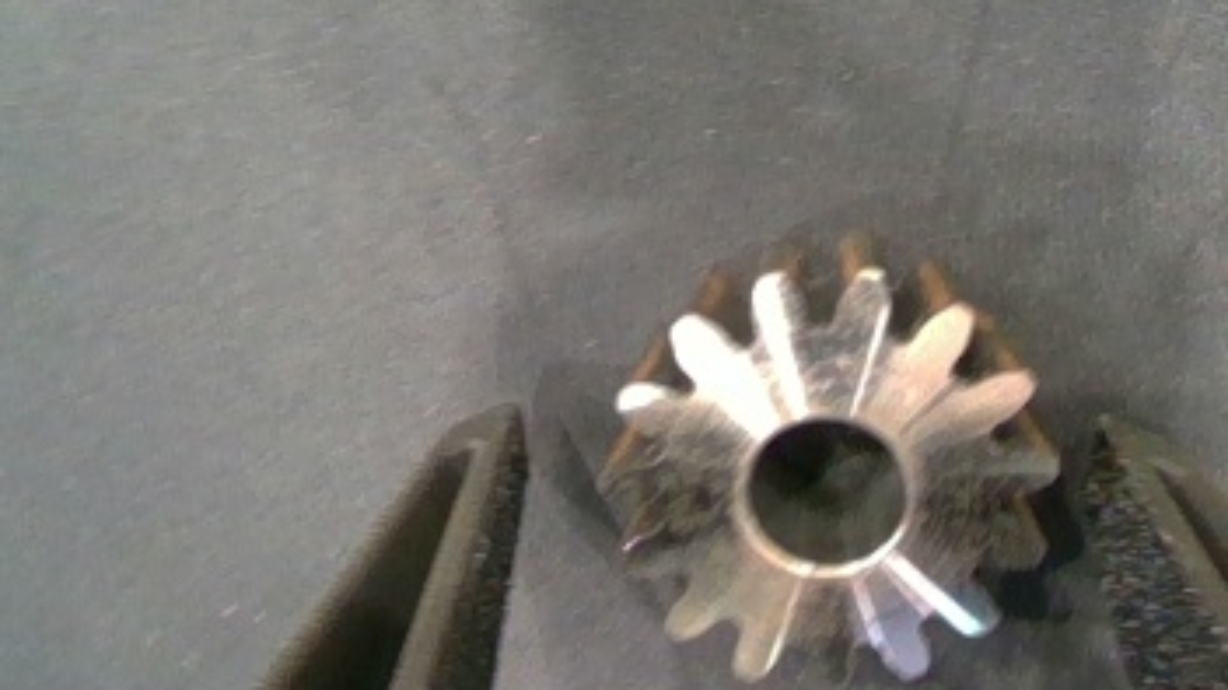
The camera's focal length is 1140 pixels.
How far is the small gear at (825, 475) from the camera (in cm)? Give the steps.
Real span ~ 4.3 cm
Edges: (670, 352), (994, 608)
Span in the image = sqrt((994 - 670)**2 + (608 - 352)**2) = 413 px
Distance from the camera = focal length * real span / span in the image = 1140 * 4.3 / 413 = 11.9 cm
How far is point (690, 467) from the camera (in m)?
0.12
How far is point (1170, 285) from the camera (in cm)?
12.3
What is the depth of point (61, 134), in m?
0.13
